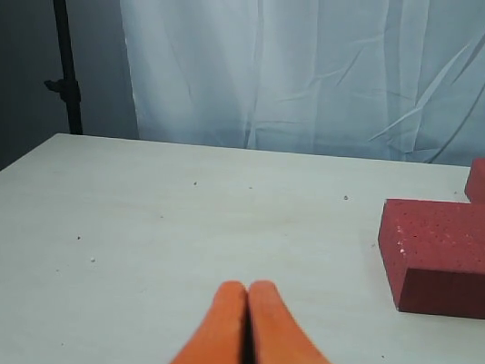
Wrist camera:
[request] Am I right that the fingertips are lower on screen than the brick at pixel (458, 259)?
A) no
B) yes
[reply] B) yes
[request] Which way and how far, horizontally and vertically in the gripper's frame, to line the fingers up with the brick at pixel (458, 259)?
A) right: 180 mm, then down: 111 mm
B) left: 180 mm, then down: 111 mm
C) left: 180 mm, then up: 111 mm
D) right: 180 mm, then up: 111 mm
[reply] A) right: 180 mm, then down: 111 mm
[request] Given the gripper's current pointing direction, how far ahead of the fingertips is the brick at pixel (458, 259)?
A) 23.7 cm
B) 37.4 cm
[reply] A) 23.7 cm
